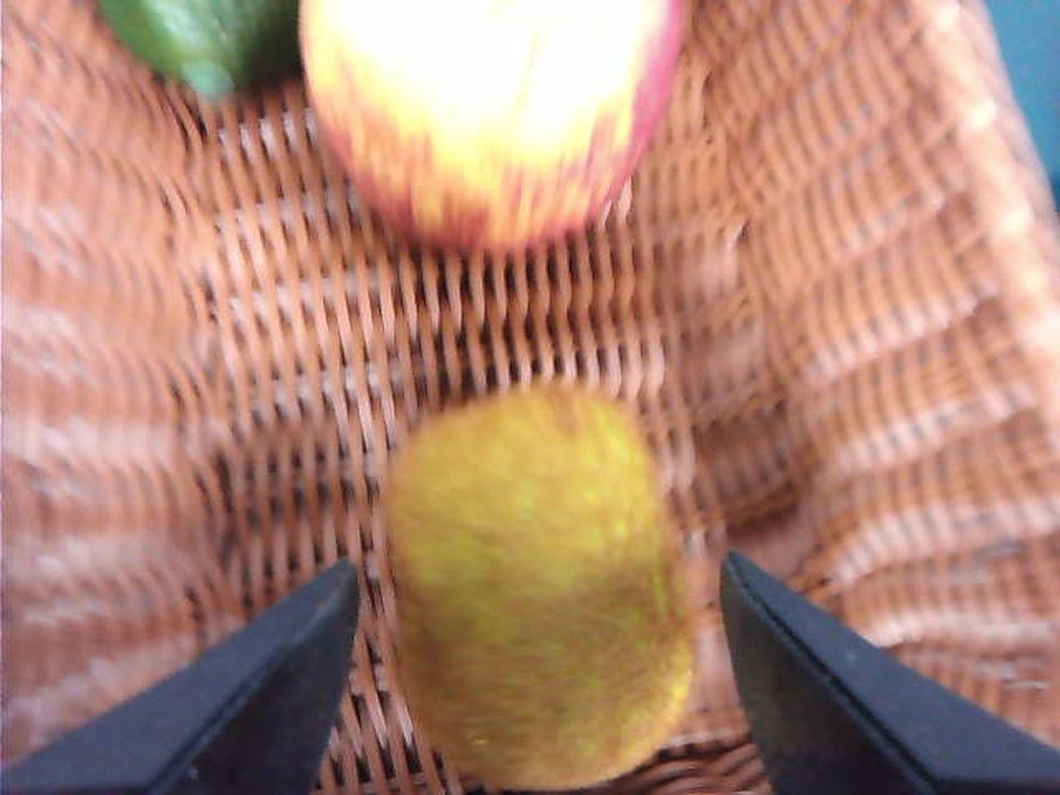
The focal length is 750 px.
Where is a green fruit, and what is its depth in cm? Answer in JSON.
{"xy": [217, 40], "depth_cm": 15.2}
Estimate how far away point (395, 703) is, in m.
0.160
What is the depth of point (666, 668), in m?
0.125
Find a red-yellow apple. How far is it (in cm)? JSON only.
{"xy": [489, 100], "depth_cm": 12.1}
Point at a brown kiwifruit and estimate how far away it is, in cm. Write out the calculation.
Location: (539, 580)
Opposite edges: (396, 599), (685, 574)
Size in pixels = √((685 - 396)² + (599 - 574)²) = 290 px
Physical size ≈ 5.0 cm
Depth = focal length × physical size / size in pixels = 750 × 5.0 / 290 = 12.9 cm
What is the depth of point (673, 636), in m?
0.126
